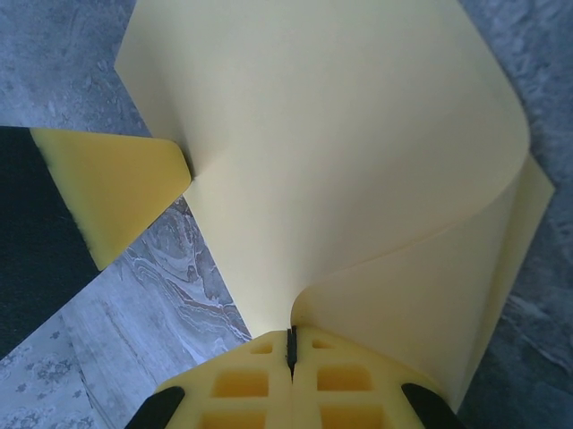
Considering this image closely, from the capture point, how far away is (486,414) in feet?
0.203

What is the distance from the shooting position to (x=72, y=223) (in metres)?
0.080

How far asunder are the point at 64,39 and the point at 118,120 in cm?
5.9

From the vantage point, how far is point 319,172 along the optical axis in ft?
0.243

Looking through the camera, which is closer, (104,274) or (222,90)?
(222,90)

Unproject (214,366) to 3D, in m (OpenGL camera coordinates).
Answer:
(-0.015, -0.031, -0.071)

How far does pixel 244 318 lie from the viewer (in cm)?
11.5

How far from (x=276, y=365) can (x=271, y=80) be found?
0.060m

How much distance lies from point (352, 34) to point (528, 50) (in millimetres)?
27

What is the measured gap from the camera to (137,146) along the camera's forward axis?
9.4 cm

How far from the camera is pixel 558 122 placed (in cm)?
4.3

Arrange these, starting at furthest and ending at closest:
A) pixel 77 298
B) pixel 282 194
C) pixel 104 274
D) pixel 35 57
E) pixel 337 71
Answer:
pixel 77 298, pixel 104 274, pixel 35 57, pixel 282 194, pixel 337 71

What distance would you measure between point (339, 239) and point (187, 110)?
62 millimetres

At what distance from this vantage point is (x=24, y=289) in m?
0.079

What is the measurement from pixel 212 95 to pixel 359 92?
46mm

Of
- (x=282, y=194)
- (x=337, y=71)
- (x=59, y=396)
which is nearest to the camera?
(x=337, y=71)

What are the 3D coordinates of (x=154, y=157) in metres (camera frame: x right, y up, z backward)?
(-0.037, 0.016, -0.098)

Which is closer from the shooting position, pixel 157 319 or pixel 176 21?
pixel 176 21

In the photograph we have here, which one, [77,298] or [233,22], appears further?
[77,298]

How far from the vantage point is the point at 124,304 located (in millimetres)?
228

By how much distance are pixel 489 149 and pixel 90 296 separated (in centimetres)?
34.5

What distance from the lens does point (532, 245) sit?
1.93 inches

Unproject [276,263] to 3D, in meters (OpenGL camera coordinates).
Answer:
(-0.003, -0.013, -0.094)
